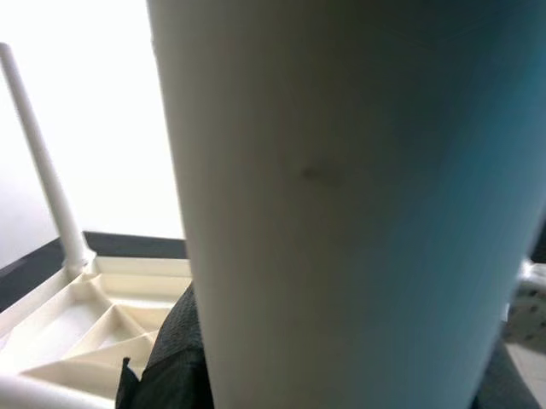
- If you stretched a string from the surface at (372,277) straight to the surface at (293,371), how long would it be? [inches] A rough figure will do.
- 1 in
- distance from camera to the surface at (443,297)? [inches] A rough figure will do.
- 2 in
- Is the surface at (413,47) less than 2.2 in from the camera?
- yep
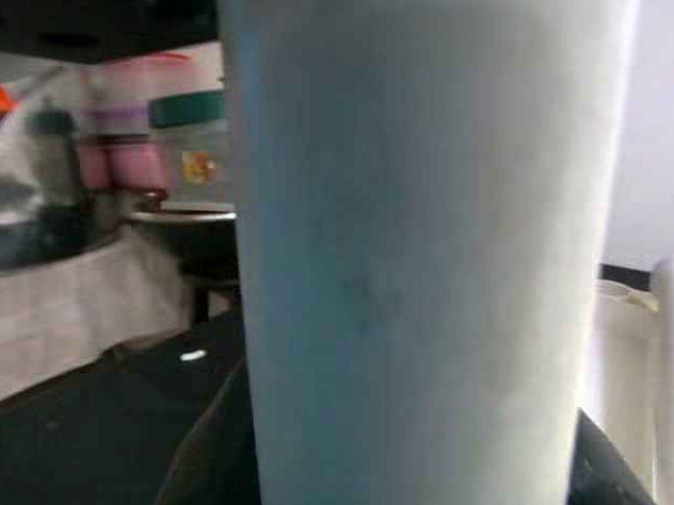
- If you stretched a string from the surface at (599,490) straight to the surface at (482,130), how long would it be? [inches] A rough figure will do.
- 2 in
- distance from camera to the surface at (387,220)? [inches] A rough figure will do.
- 2 in
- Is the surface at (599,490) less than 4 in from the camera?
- yep
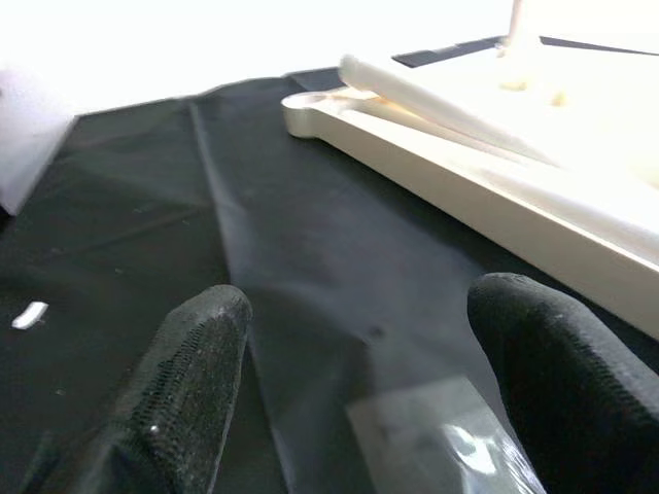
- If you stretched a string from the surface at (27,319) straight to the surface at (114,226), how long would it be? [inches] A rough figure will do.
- 4 in
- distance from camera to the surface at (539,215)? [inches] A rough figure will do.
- 10 in
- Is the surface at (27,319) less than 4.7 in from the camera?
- nope
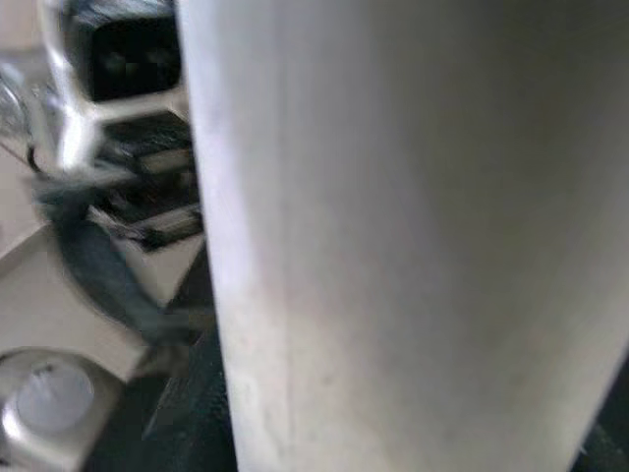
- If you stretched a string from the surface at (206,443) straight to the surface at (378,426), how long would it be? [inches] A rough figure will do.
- 1 in
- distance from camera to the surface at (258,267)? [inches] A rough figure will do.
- 2 in
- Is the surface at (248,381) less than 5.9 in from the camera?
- yep
